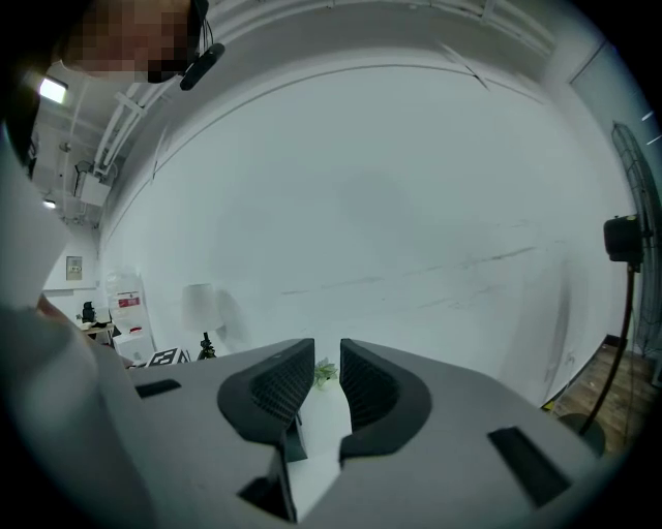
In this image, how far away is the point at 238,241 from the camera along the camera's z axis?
0.56 metres

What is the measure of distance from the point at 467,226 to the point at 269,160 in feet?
2.53

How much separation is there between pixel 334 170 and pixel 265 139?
0.40 metres

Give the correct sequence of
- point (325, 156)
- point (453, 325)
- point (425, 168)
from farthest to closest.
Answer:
point (325, 156), point (425, 168), point (453, 325)

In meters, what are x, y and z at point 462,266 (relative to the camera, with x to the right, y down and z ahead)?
(0.415, 0.018, 0.402)

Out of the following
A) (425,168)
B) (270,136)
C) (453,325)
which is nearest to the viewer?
(453,325)

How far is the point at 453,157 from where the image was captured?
41.9cm

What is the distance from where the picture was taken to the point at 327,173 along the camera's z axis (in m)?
0.50

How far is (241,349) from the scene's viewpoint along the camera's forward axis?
0.54 metres

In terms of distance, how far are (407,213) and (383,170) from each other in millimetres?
167

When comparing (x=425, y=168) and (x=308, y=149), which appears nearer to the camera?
(x=425, y=168)

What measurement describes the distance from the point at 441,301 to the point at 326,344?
38.6cm

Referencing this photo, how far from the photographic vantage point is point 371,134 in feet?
1.58

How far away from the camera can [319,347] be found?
47.3 cm

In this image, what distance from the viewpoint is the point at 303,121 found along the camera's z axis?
542 millimetres

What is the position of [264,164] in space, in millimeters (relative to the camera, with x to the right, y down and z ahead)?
(-272, -397, 559)

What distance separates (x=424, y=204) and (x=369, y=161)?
0.766 ft

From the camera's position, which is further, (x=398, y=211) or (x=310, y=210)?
(x=310, y=210)

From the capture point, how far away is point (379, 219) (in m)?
0.46

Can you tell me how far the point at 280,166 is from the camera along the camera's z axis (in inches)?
21.33

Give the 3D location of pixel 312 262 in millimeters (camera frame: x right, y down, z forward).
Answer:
(-55, 8, 494)

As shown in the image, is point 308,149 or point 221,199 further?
point 221,199

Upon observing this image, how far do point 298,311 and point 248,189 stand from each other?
51.8 centimetres
